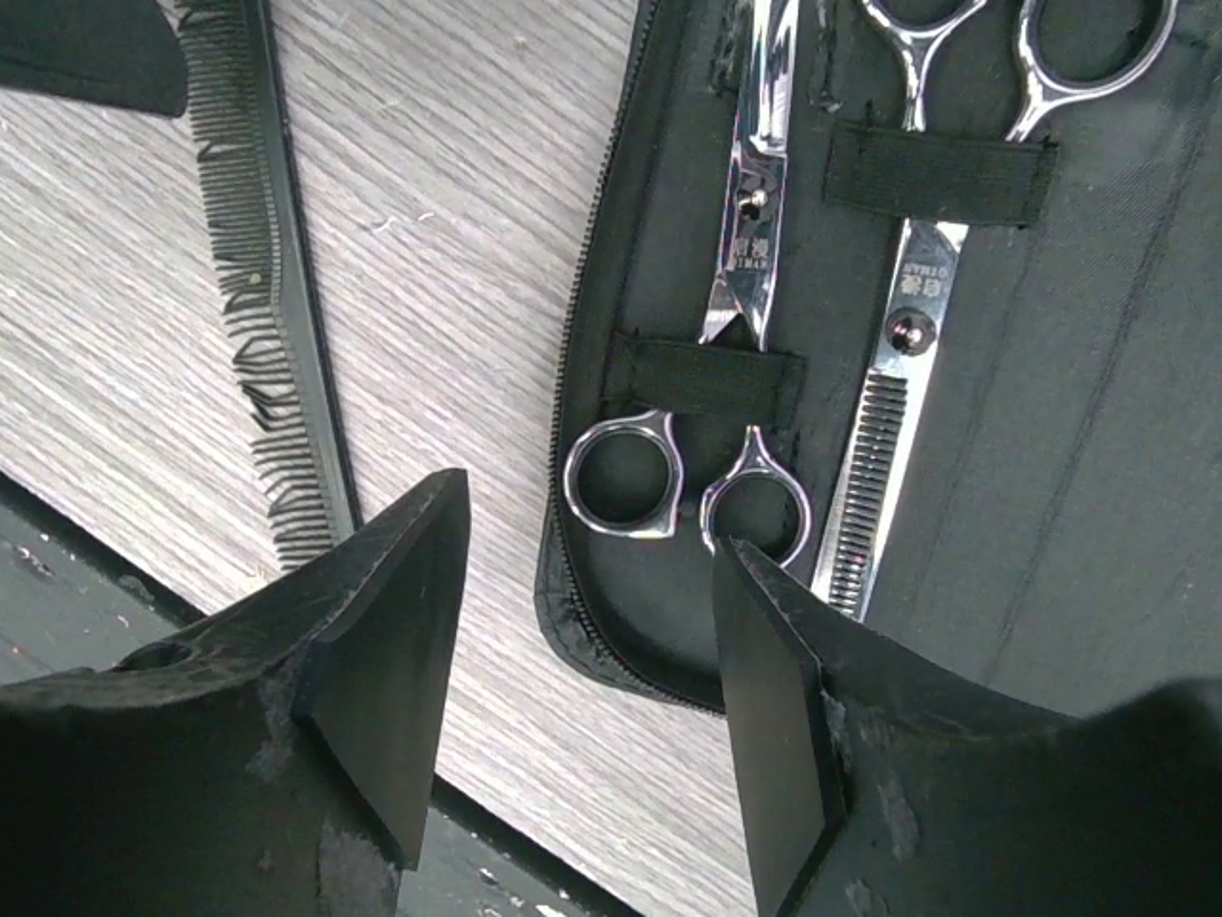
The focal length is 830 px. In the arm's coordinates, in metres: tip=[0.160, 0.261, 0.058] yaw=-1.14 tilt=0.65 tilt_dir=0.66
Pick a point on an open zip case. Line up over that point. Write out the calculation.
Open zip case: pixel (1102, 535)
Spot straight below the gripper: (611, 498)
Offset right in the picture ≈ 0.104 m
Offset up in the picture ≈ -0.004 m
Picture right, in the arm's axes = (cos(yaw), sin(yaw)) = (cos(-1.14), sin(-1.14)) = (0.418, -0.909)
Picture up, in the arm's axes = (-sin(yaw), cos(yaw)) = (0.909, 0.418)
Move = offset right * picture right + offset up * picture up = 0.104 * (0.418, -0.909) + (-0.004) * (0.909, 0.418) = (0.040, -0.096) m
Target = tip + move = (0.160, 0.261) + (0.040, -0.096) = (0.200, 0.165) m
Distance to move = sqrt(0.040^2 + (-0.096)^2) = 0.104 m
Lined up to begin with (within 0.02 m)? 0.104 >= 0.02, so no
